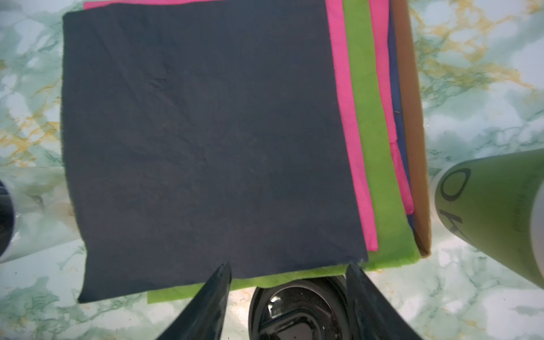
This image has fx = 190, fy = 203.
Input: If the picture were mirrored vertically, on which side of the lids @ (297, 311) would the green cup @ (494, 214) show up, right or left?
Output: right
Input: Which way does the lids @ (297, 311) slide in the picture if it's pulled away from the green cup @ (494, 214), right or left?
Output: left
